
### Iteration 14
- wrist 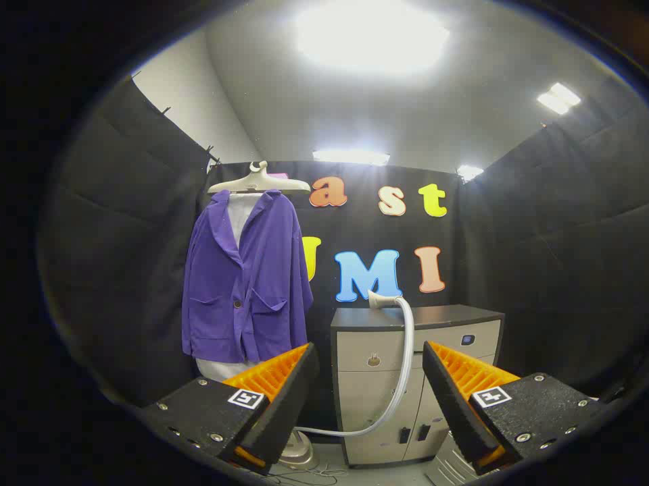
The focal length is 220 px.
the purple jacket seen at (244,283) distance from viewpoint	57.1 centimeters

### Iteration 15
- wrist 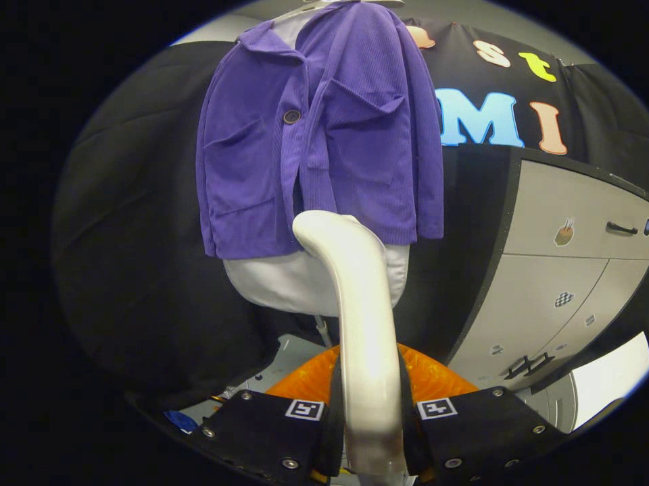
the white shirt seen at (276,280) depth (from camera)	32.8 centimeters
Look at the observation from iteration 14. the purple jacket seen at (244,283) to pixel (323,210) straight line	83.4 centimeters
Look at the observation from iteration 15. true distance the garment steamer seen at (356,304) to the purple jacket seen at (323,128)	21.6 centimeters

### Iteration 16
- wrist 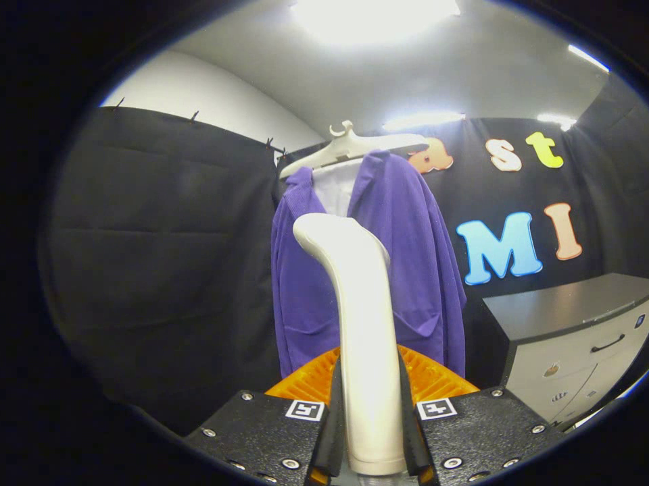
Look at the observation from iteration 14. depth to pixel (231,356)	49.5 centimeters
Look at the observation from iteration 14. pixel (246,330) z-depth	50.6 centimeters
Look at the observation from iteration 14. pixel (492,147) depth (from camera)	219.1 centimeters
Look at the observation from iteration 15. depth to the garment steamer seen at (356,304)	11.5 centimeters
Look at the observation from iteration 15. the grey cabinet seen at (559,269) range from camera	18.5 centimeters
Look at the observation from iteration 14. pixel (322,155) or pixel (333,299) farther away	pixel (322,155)
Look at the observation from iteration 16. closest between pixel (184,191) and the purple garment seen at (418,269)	the purple garment seen at (418,269)
